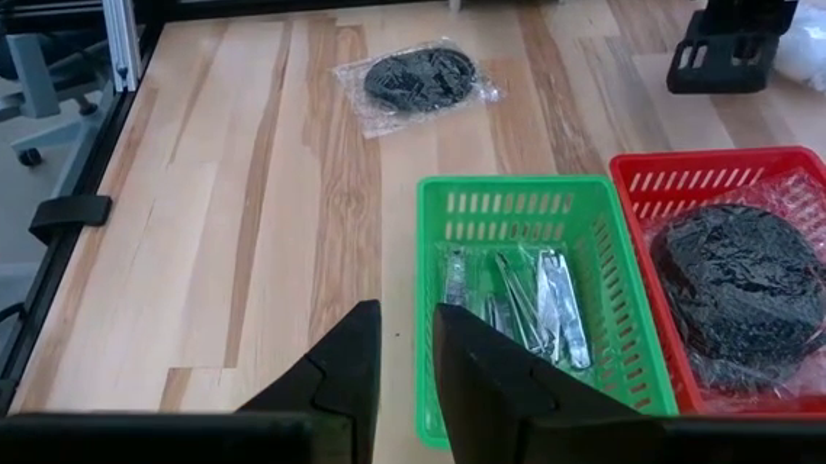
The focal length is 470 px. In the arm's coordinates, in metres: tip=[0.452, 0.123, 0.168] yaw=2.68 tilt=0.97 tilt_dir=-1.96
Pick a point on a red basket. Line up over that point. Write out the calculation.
Red basket: at (667, 181)
Spot straight below the gripper: (412, 458)
Error right in the picture ~ 0.165 m
Error up in the picture ~ 0.148 m
Picture right, in the arm's axes = (cos(yaw), sin(yaw)) = (cos(2.68), sin(2.68)) = (-0.895, 0.445)
Picture up, in the arm's axes = (-sin(yaw), cos(yaw)) = (-0.445, -0.895)
Move = error right * picture right + error up * picture up = 0.165 * (-0.895, 0.445) + 0.148 * (-0.445, -0.895) = (-0.214, -0.059) m
Goal = tip + move = (0.452, 0.123) + (-0.214, -0.059) = (0.238, 0.064) m
Distance to move = sqrt((-0.214)**2 + (-0.059)**2) = 0.222 m
Lined up before moving (within 0.02 m)? 0.222 >= 0.02, so no
